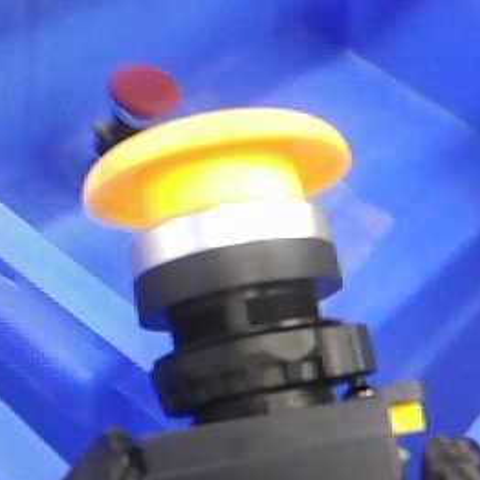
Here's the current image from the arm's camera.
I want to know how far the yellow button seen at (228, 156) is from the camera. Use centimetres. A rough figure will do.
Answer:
11 cm
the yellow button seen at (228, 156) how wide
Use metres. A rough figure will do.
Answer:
0.01 m
